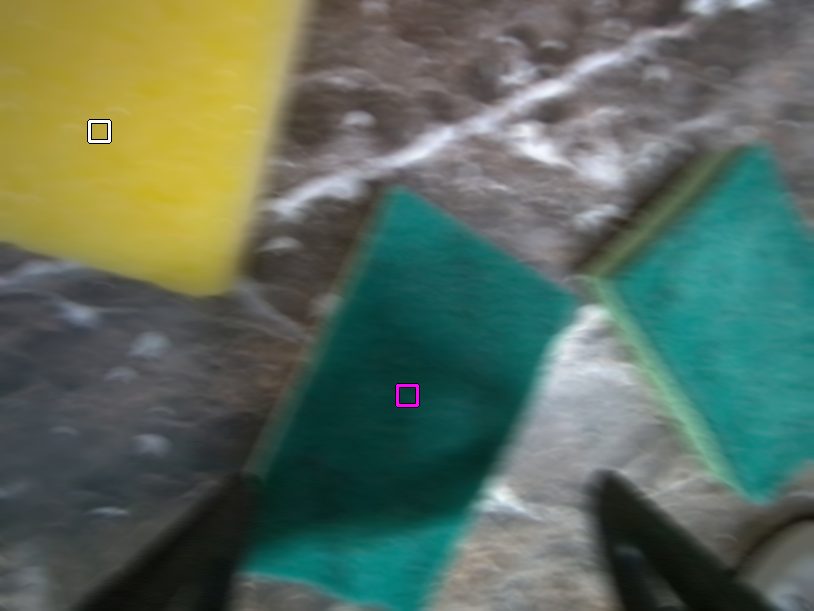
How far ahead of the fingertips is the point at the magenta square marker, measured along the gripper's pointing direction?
0.7 inches
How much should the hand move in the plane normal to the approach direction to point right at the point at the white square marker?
left 2.9 inches; up 3.3 inches
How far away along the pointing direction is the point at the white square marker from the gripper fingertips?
1.1 inches
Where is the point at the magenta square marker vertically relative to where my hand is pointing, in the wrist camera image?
up 0.6 inches
